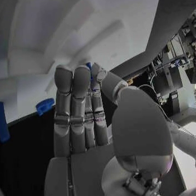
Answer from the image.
point 128,44 depth: 4.7 inches
point-to-point distance point 75,42–point 127,44: 3.8 inches
further back: point 127,44 or point 117,65: Point 117,65
point 106,24 camera range: 2.6 inches
depth at point 98,43: 3.5 inches
